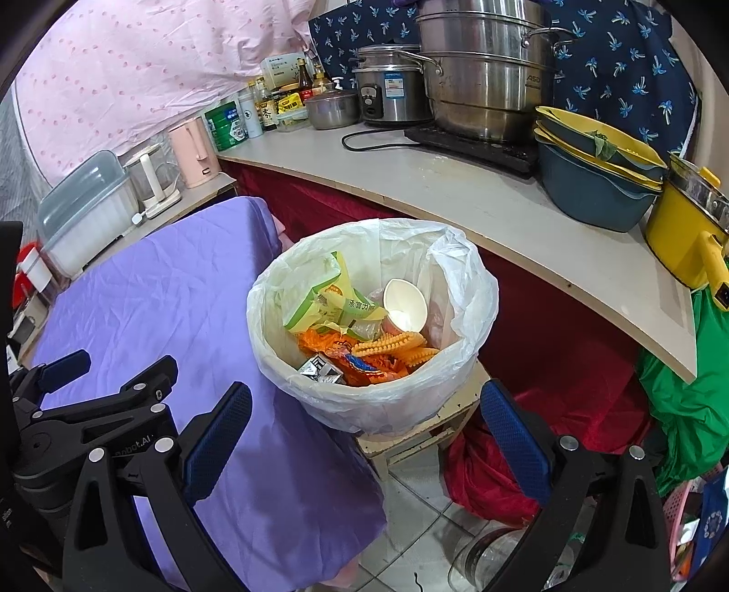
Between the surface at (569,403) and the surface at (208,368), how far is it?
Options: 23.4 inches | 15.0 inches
23.4 inches
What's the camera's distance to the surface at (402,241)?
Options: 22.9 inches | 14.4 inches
14.4 inches
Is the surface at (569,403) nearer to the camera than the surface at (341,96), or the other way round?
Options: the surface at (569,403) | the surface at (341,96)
the surface at (569,403)
